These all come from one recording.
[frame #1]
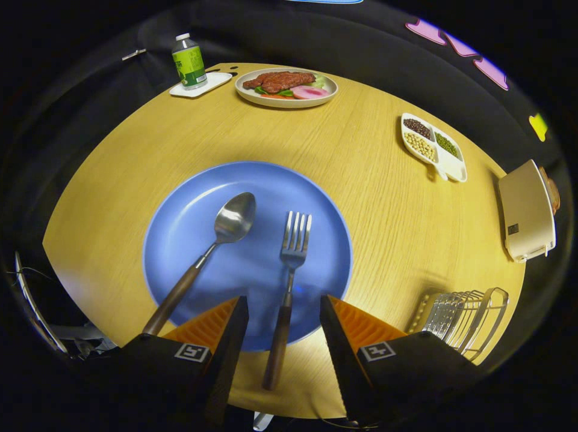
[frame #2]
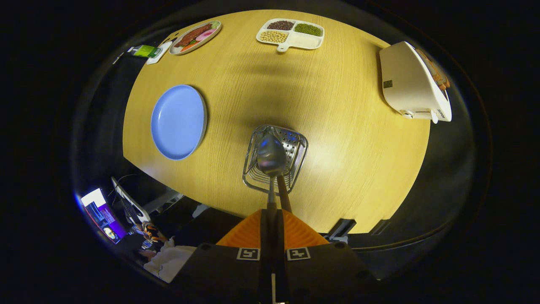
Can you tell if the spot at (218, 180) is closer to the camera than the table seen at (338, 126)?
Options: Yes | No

No

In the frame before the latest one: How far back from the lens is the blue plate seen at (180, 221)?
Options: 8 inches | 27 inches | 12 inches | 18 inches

8 inches

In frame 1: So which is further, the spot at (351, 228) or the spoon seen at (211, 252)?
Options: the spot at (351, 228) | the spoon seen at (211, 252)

the spot at (351, 228)

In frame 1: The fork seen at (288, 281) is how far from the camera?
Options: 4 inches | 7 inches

7 inches

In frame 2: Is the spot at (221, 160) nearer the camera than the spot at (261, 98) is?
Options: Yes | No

No

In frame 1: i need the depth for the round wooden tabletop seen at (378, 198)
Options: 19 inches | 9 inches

9 inches

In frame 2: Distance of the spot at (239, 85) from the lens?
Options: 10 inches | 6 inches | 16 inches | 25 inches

10 inches

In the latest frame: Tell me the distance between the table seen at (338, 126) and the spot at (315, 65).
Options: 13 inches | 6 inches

6 inches

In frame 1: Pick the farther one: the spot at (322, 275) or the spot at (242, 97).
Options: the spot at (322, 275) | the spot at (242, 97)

the spot at (242, 97)

